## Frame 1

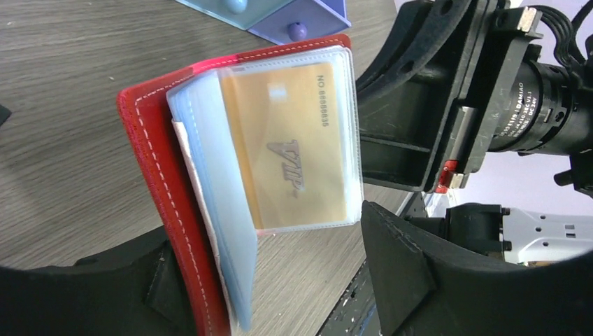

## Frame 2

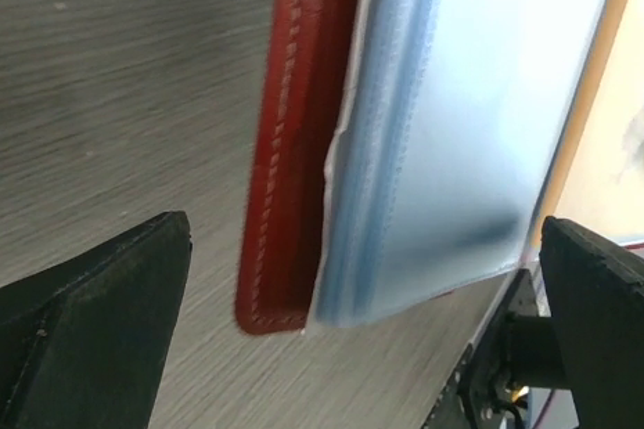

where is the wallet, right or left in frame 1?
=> left
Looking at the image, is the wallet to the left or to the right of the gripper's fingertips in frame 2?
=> right
